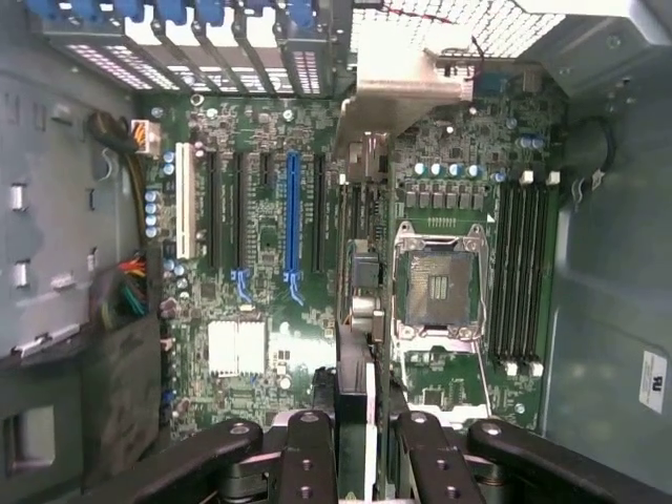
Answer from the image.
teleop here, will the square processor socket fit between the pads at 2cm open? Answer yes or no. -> no
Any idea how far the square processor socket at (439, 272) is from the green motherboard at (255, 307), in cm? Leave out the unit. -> 15
